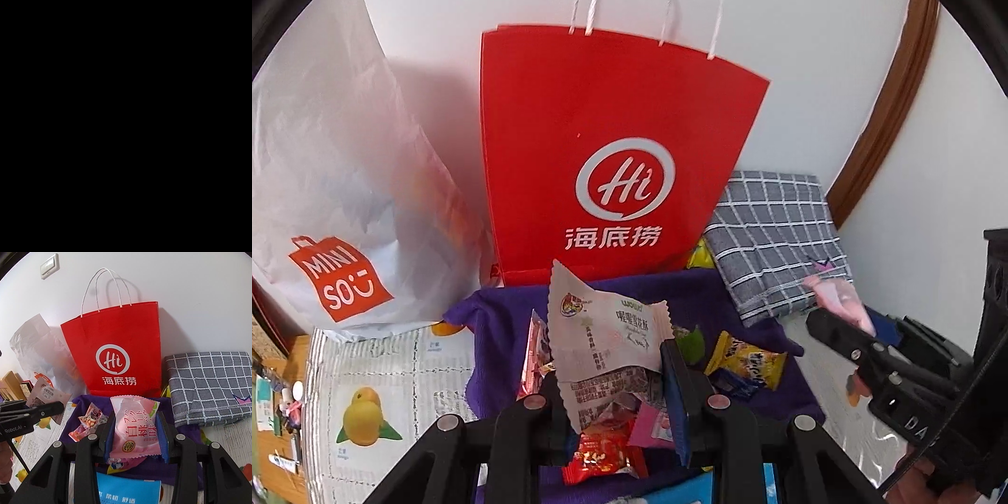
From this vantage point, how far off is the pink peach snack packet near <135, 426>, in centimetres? 9.7
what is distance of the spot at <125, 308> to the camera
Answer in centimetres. 20.1
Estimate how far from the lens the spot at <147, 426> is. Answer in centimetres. 9.9
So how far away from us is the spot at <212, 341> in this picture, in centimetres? 30.1
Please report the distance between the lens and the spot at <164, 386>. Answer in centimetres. 34.0
